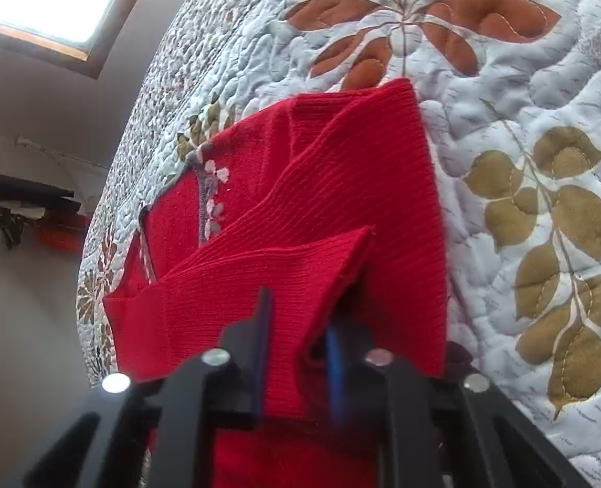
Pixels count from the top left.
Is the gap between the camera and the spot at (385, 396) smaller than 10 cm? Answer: yes
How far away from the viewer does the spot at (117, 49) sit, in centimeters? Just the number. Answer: 159.4
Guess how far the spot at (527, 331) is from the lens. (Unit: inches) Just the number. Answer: 3.5
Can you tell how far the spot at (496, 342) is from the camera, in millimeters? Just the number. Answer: 98
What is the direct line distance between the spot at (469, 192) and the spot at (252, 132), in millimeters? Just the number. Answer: 134
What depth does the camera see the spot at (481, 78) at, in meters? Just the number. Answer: 0.105
